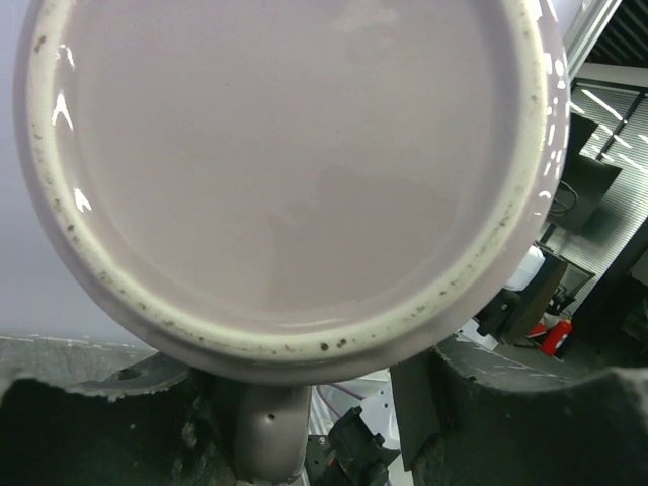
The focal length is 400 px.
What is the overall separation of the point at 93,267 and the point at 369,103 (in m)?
0.056

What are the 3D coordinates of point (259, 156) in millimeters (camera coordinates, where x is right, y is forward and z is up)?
(-13, 74, 16)

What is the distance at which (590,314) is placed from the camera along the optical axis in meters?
3.727

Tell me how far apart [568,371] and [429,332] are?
4.386 metres

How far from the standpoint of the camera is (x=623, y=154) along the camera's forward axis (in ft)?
12.068

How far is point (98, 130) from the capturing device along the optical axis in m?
0.072

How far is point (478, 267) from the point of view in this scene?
6.7 cm

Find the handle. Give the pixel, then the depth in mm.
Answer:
(268,435), 85 mm

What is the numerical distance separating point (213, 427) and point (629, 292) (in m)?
4.669

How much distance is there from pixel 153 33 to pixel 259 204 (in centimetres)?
3.7

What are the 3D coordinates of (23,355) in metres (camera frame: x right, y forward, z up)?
(-0.438, 0.558, -0.162)

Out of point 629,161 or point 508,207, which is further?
point 629,161

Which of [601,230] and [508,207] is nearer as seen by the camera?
[508,207]

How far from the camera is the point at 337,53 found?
0.239 ft

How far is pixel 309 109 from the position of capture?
0.074 metres

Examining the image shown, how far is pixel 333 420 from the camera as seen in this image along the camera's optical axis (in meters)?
0.708

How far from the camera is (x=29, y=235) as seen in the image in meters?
0.563
